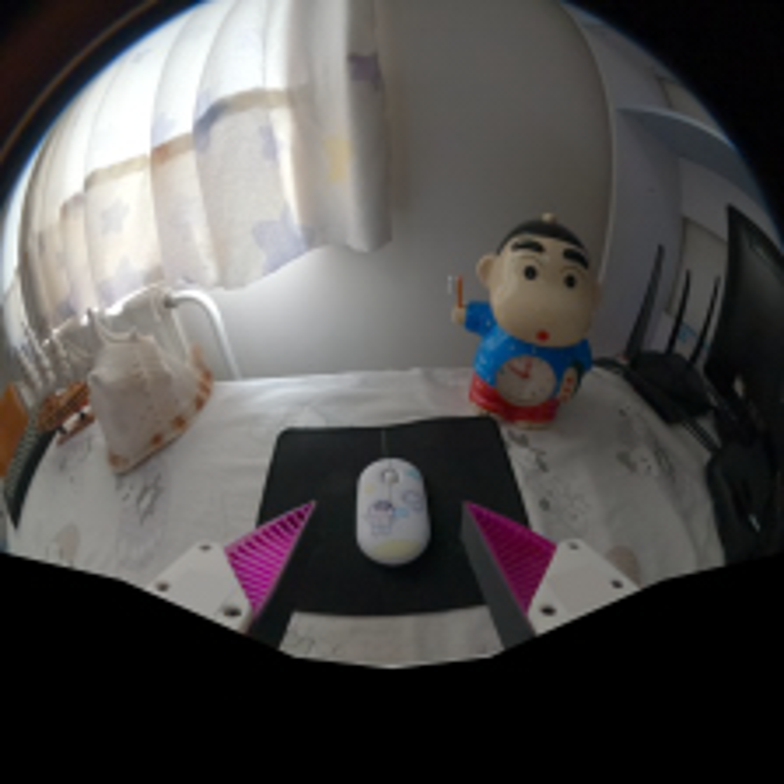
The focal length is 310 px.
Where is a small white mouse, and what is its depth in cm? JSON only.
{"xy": [393, 526], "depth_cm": 22.1}
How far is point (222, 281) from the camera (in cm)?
42.5
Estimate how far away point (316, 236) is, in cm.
48.9
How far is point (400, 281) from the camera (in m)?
0.564
